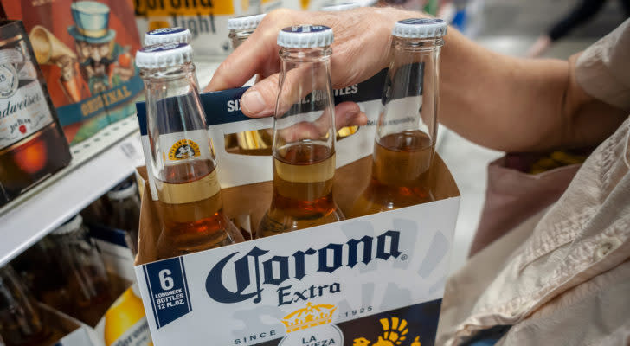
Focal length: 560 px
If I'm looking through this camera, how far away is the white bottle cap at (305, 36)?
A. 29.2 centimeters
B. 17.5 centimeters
A
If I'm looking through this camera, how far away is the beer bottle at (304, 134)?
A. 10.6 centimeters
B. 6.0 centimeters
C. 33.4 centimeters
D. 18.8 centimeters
C
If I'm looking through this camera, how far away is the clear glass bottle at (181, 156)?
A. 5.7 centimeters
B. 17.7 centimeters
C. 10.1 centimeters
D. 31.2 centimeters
D
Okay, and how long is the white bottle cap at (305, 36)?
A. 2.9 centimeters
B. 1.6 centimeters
A
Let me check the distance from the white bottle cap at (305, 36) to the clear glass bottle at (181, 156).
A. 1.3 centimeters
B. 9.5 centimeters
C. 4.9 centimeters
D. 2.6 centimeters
B
